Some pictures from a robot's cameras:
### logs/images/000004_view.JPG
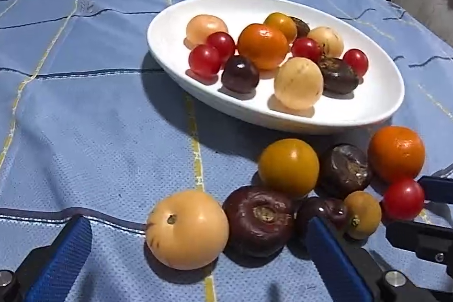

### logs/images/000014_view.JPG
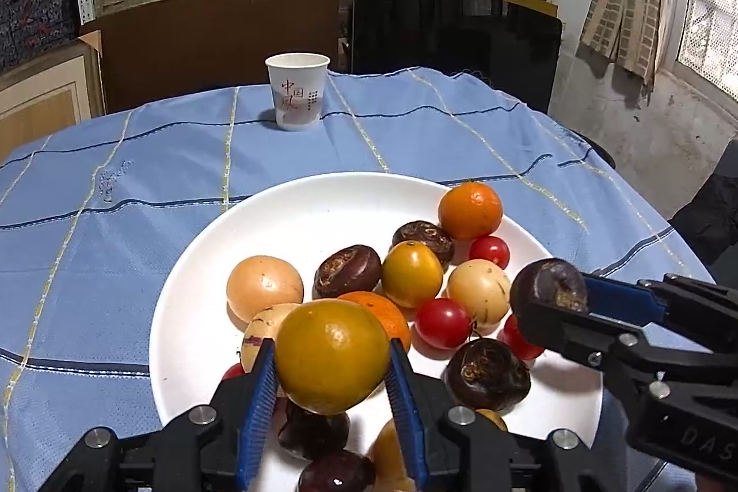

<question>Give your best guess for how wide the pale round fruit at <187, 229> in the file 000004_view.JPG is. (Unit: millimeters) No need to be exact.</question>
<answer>About 41 mm</answer>
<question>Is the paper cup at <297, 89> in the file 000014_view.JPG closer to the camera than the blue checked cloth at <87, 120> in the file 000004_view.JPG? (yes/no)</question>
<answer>No</answer>
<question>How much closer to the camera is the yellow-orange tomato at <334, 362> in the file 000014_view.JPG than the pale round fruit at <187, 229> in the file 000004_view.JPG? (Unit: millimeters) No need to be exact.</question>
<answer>34 mm</answer>
